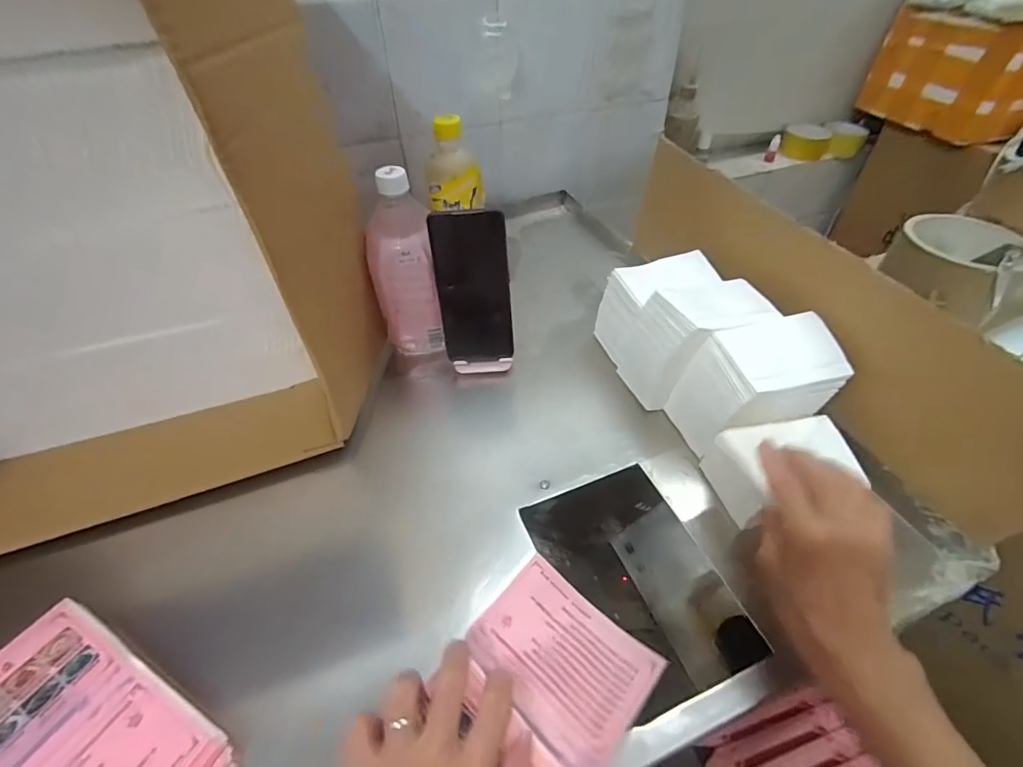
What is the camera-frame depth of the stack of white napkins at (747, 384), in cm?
41.7
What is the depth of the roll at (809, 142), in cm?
101.3
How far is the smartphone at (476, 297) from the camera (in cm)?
48.5
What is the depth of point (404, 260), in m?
0.471
